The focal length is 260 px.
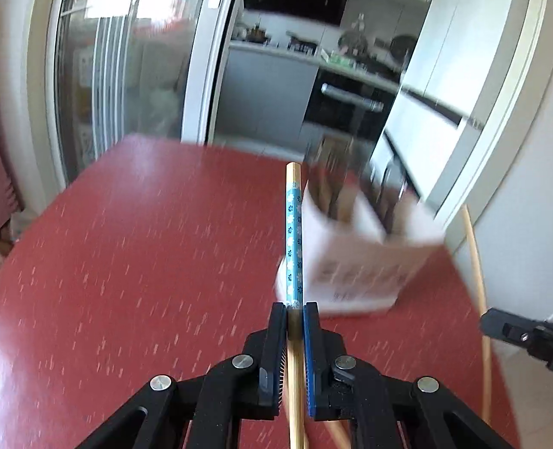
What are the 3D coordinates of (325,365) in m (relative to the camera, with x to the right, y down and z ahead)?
(0.017, 0.049, 0.082)

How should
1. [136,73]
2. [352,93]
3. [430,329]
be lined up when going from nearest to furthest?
[430,329] → [136,73] → [352,93]

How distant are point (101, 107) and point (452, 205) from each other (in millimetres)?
1008

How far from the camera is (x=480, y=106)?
0.474 meters

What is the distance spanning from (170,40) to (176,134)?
263 millimetres

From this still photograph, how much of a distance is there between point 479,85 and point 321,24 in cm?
193.7

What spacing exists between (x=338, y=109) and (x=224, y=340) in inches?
74.68

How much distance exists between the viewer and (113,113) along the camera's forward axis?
24.79 inches

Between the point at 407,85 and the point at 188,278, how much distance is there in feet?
4.408

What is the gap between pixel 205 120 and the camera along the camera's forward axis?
0.585m

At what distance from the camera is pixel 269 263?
338 mm

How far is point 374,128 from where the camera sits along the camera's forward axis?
181.5cm

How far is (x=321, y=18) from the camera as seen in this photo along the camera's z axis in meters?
1.758

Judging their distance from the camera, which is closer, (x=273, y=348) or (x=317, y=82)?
(x=273, y=348)

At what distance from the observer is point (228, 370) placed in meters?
0.076

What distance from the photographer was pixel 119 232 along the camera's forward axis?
12.68 inches

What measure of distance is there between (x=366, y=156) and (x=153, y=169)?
1.794 metres

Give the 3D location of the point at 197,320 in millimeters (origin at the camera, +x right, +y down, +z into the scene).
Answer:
(-83, 98, 253)

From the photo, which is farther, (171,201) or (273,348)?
(171,201)

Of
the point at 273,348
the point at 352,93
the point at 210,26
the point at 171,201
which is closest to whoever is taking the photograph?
the point at 273,348

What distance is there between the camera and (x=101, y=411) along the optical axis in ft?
0.493

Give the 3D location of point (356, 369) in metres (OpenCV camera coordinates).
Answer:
(0.026, 0.048, 0.076)
